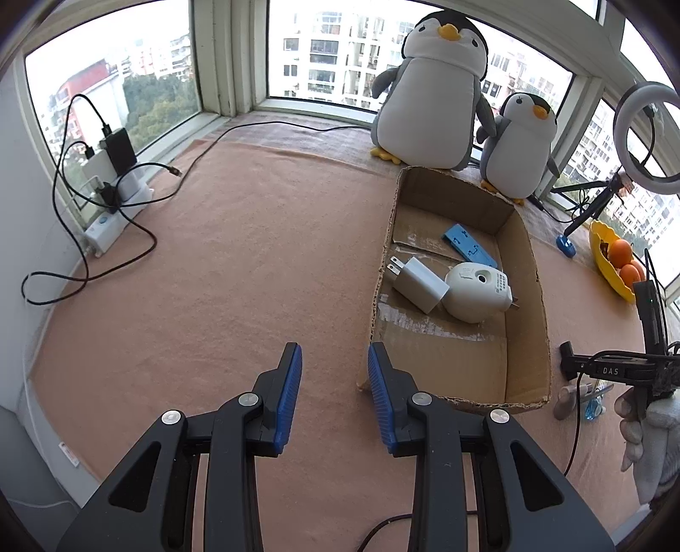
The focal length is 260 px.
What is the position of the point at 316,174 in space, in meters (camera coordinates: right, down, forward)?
(-0.027, -0.159, 0.359)

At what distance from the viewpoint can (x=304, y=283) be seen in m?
0.259

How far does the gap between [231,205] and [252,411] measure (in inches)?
11.68

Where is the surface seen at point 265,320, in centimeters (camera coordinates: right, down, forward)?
(-6.4, 3.5, 23.3)

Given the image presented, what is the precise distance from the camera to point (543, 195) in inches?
16.08

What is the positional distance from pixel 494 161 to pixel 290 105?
0.441 metres

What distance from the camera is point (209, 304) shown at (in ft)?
0.773

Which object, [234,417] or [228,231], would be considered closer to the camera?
[234,417]

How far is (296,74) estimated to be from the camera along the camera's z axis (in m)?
0.442

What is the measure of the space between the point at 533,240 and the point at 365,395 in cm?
37.7

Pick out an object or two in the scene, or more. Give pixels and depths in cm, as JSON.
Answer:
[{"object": "white wall charger", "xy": [419, 283], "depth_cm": 22.6}, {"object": "open cardboard box", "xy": [525, 271], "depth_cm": 23.9}]

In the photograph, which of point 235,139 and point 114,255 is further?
point 235,139

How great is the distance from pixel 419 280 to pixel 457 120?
0.958 feet

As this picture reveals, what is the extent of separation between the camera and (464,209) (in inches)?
12.26

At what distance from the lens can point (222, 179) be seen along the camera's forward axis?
341 mm

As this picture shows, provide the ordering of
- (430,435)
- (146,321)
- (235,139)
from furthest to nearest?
(235,139)
(146,321)
(430,435)

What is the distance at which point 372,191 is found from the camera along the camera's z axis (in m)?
0.349

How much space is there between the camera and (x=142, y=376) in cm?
18.6
